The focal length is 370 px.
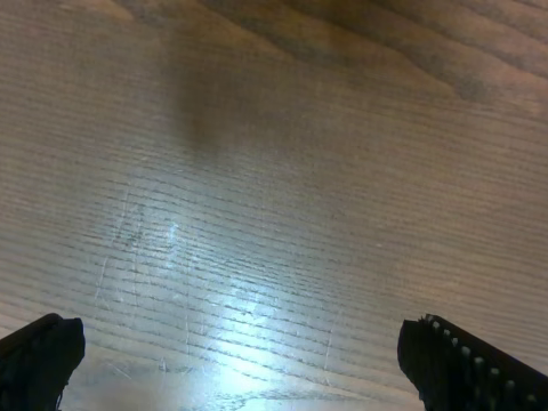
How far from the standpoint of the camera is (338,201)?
0.199 m

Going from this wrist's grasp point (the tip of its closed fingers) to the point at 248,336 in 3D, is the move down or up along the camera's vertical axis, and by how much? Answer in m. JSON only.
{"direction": "down", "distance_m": 0.042}

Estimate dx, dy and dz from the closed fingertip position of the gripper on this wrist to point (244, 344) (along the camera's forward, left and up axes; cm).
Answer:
(12.0, 0.8, -4.7)

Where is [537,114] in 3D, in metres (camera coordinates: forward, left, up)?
(0.197, -0.132, 0.046)

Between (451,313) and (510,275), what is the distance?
38 mm

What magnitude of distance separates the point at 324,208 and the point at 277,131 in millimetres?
47

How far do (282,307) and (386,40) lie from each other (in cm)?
14.8

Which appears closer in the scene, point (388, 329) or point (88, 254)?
point (88, 254)

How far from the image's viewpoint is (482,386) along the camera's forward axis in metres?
0.077

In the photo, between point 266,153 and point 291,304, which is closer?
point 266,153

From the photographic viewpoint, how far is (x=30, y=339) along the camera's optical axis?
78mm

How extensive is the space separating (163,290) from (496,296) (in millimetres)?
188

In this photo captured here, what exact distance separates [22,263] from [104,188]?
0.212 ft

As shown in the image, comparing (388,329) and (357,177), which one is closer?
(357,177)

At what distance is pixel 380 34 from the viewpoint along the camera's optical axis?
0.180 m

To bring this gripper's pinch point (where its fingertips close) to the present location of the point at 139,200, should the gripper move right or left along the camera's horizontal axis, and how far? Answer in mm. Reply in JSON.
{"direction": "left", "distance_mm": 62}

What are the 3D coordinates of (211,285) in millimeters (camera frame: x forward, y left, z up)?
(204, 35, -45)

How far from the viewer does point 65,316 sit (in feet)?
0.662

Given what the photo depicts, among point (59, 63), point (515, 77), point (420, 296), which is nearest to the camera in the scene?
point (59, 63)

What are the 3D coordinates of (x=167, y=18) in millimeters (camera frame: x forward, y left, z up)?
(170, 50, 88)

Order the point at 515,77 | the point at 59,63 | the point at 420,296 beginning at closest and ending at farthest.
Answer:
the point at 59,63 < the point at 515,77 < the point at 420,296

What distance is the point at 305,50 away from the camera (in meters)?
0.179

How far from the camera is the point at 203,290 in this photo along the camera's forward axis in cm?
20.5

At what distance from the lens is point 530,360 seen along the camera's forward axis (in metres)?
0.233

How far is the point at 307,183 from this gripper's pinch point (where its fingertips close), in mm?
113

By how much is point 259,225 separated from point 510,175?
0.134 m

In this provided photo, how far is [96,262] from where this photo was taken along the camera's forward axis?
195 mm
